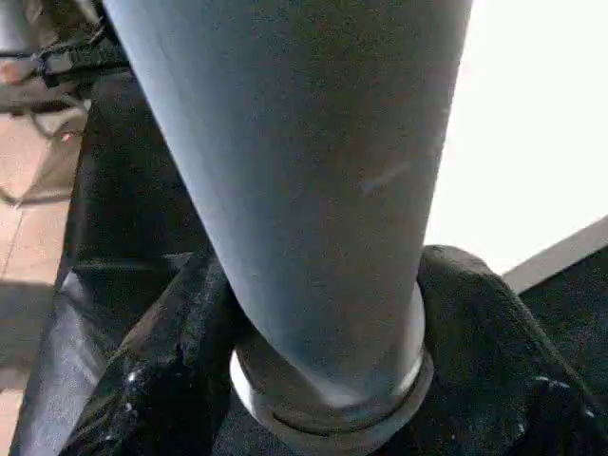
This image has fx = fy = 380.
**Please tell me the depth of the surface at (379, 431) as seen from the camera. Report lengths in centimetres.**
9.1

